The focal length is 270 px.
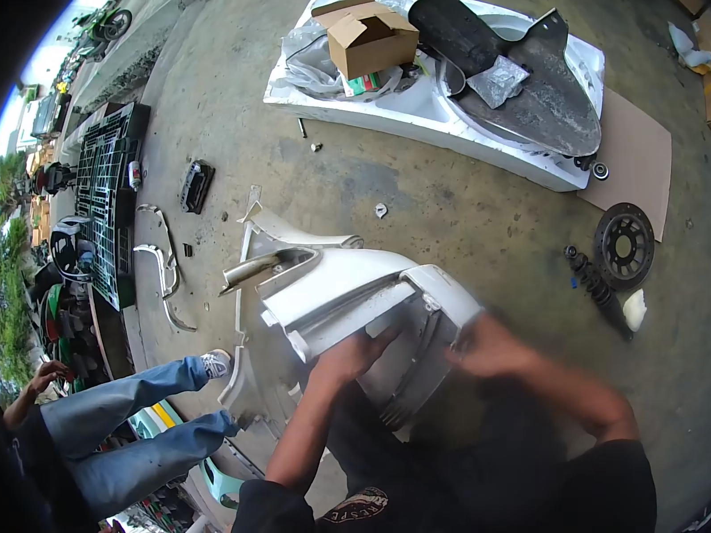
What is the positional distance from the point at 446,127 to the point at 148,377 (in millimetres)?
1060

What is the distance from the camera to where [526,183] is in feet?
1.634

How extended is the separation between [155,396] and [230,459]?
81.2cm

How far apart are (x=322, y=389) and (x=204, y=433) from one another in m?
0.715

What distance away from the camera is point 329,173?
0.650 m

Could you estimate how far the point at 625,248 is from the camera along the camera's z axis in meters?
0.416

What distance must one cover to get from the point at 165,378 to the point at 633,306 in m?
1.392

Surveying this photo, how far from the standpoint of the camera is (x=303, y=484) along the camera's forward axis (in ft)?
1.047

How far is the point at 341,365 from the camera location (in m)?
0.329

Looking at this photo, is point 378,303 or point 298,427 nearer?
point 378,303

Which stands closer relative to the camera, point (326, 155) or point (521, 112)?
point (521, 112)

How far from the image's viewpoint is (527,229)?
0.519 meters

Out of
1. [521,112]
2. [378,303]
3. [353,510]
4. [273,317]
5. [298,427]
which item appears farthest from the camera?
[521,112]

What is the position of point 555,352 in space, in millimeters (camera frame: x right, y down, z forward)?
(502, 217, 530)

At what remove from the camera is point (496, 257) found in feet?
1.812

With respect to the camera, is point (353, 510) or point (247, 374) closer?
point (353, 510)

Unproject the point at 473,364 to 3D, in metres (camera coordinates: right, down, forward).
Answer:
(0.141, 0.119, 0.293)

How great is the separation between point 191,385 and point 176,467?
1.045 ft

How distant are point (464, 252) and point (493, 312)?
0.531ft

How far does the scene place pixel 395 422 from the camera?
0.597m

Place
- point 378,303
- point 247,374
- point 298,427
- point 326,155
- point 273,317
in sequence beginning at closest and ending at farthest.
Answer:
point 273,317
point 378,303
point 298,427
point 326,155
point 247,374

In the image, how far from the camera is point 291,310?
0.145 m

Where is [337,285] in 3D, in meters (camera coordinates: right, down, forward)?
(-0.011, 0.011, 0.165)
